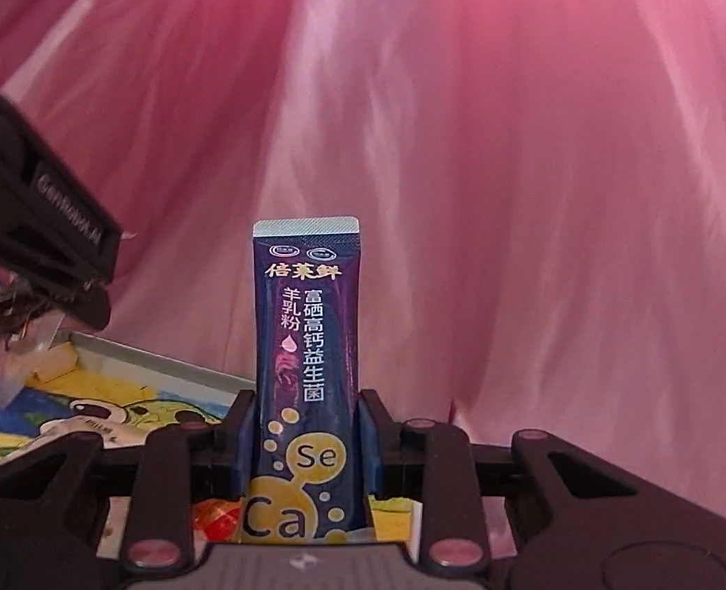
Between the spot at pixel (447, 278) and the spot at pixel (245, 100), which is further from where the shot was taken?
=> the spot at pixel (245, 100)
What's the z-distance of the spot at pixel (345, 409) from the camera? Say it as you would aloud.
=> twelve centimetres
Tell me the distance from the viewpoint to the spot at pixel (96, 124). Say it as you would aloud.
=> forty centimetres
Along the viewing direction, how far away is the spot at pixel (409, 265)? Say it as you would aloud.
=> thirty-seven centimetres
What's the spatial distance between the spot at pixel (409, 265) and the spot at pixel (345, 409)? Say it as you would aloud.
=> twenty-six centimetres
